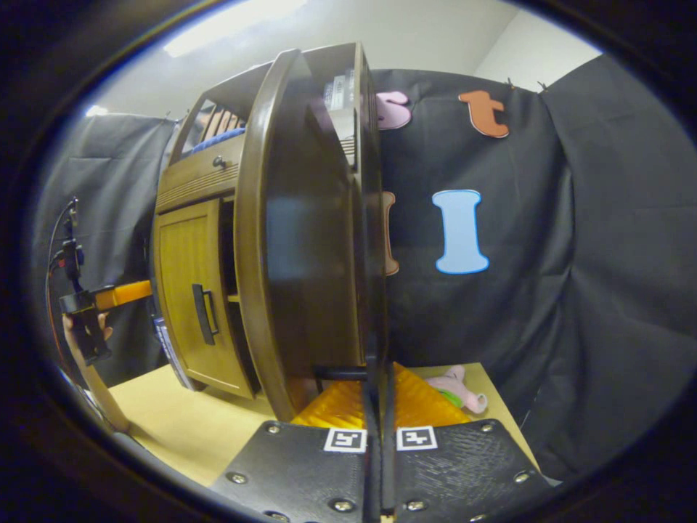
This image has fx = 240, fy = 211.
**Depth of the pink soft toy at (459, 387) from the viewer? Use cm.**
41.7 centimeters

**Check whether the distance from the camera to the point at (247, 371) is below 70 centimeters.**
yes

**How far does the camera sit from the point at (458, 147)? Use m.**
0.673 meters

